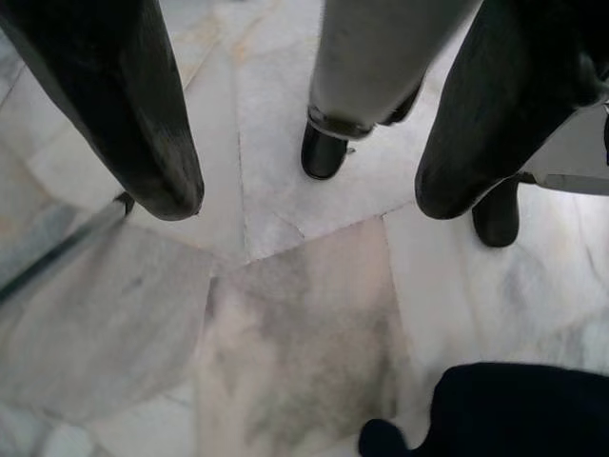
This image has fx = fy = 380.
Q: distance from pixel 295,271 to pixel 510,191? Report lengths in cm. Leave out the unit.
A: 36.4
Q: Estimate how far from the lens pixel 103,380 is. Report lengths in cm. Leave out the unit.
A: 58.4
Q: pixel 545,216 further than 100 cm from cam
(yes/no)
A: No.
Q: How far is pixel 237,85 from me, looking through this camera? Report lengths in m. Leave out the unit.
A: 0.632
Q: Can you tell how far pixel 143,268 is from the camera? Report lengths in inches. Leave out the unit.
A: 23.7
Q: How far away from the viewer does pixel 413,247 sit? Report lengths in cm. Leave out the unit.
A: 62.4
